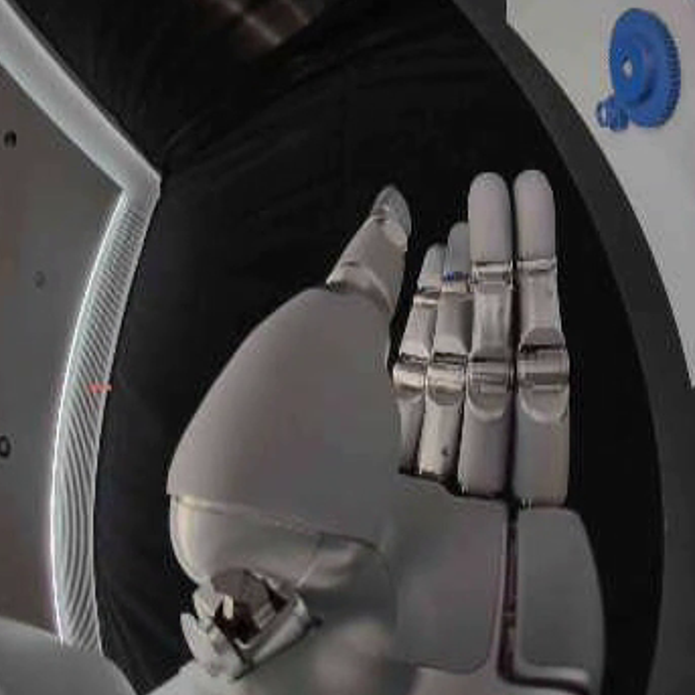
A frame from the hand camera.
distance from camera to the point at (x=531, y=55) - 20 cm
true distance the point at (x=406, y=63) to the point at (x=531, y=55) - 81 cm
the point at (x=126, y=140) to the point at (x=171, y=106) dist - 37 cm
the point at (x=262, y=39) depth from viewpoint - 88 cm
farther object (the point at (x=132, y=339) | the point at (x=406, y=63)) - the point at (x=132, y=339)
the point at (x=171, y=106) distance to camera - 108 cm
